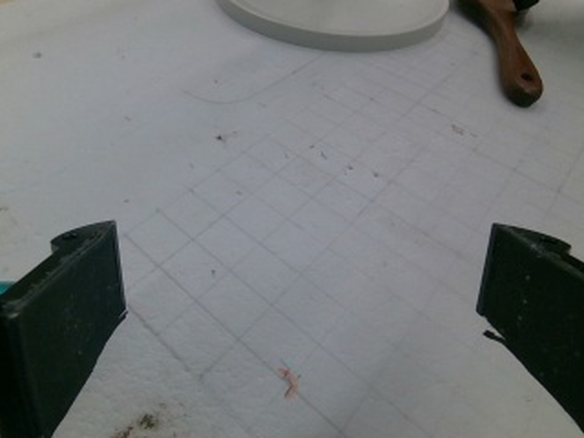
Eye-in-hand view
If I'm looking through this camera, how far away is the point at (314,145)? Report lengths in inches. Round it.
9 in, roughly.

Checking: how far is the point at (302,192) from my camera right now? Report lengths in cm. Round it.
20 cm, roughly.

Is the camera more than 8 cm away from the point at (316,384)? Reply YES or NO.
YES.

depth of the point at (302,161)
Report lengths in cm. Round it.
That's 22 cm.

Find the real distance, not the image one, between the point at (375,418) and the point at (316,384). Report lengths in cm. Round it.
Looks like 2 cm.

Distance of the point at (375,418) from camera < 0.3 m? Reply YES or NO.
YES.

